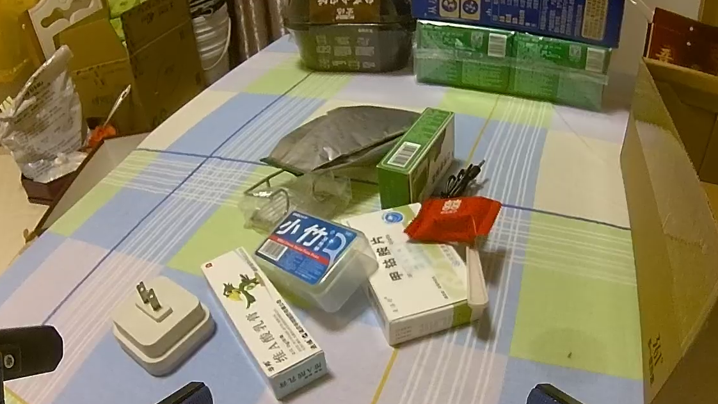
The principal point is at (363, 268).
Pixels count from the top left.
Q1. What would the coordinates of the red packet be in the camera's reference frame (x right, y down, z forward), in cm?
A1. (5.8, -4.1, 35.4)

